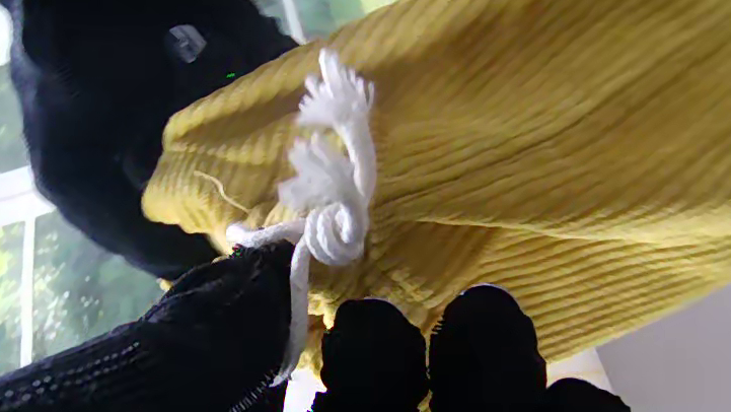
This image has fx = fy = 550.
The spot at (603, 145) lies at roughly 134 mm from the camera.
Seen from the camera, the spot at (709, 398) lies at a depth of 372 mm.
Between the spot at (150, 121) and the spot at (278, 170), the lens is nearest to the spot at (278, 170).
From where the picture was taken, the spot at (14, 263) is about 570 mm away.
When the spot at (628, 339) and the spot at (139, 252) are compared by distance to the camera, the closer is the spot at (139, 252).
